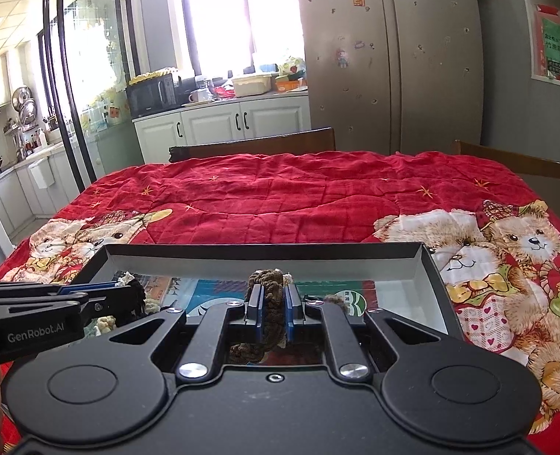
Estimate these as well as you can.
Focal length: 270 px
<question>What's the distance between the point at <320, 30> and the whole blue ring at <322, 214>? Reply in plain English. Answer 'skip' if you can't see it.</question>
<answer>skip</answer>
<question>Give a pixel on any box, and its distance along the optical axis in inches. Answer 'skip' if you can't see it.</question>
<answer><261, 260>, 9.2 inches</answer>
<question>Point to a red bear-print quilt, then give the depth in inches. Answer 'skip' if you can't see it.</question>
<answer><295, 199>, 14.7 inches</answer>
